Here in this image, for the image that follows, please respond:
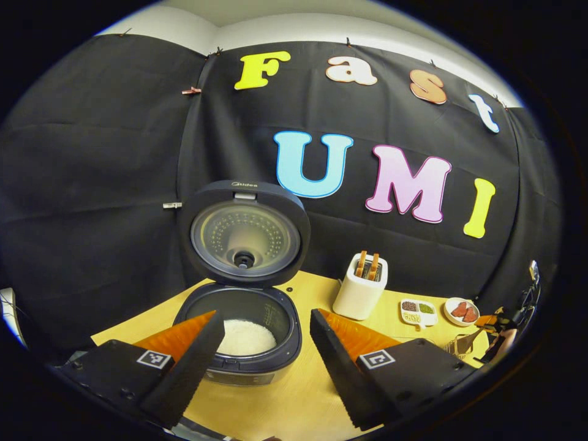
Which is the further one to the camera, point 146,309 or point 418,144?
point 146,309

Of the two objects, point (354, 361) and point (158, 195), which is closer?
point (354, 361)

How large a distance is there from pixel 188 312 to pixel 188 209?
8.58 inches

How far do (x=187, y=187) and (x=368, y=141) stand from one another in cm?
86.5

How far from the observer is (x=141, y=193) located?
0.67 metres

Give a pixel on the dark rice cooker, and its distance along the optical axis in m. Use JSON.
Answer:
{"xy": [280, 352], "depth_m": 0.243}

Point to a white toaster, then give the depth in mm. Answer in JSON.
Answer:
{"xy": [361, 288], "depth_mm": 484}

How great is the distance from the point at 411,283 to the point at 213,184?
0.86 meters

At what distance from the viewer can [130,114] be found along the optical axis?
1.616 feet

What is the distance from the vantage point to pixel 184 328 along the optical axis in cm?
9.4

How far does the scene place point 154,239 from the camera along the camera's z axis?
767mm

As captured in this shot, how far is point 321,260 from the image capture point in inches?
31.82

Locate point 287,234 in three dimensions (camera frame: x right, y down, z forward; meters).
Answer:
(-0.011, 0.029, 0.344)

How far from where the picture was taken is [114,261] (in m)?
0.57

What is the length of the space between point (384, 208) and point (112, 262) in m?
1.18

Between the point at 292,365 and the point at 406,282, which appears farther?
the point at 406,282

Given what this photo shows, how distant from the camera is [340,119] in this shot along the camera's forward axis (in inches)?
27.76

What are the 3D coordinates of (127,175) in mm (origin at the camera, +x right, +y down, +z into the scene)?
(-688, -227, 581)

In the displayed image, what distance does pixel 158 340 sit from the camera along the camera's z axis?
0.234 ft
